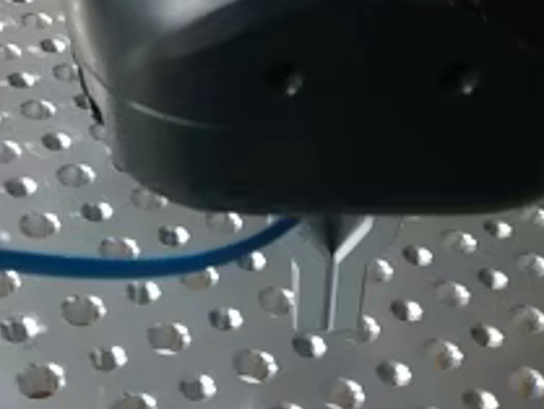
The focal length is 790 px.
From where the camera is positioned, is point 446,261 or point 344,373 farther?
point 446,261

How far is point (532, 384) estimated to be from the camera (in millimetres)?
181

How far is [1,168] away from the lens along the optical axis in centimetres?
20.2

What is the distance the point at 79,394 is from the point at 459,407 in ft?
0.270

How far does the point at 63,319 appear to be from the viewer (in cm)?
17.2

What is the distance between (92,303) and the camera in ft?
0.583

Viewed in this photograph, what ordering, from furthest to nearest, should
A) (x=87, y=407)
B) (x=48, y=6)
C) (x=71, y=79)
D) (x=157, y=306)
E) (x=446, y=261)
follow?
(x=48, y=6)
(x=71, y=79)
(x=446, y=261)
(x=157, y=306)
(x=87, y=407)

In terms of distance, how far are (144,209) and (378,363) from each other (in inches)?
2.77

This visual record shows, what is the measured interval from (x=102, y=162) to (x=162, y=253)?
0.035 m

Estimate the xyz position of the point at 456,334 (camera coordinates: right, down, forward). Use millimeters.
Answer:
(44, 31, 188)

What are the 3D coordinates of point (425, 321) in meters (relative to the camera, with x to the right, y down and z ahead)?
(0.037, 0.028, 0.189)

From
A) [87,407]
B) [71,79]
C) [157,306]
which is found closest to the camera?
[87,407]

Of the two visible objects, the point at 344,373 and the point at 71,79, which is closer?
the point at 344,373

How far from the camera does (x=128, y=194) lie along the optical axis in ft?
0.668

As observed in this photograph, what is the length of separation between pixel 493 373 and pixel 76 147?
0.121 meters

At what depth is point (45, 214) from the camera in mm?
194

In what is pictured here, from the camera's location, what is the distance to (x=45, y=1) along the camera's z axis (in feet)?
0.856

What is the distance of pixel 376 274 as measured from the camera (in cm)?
19.9

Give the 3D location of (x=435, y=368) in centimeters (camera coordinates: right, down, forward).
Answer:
(3.8, 3.8, 18.0)

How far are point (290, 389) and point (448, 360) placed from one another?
0.040 m

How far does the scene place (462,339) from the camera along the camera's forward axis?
18.7 centimetres

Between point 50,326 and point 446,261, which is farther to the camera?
point 446,261
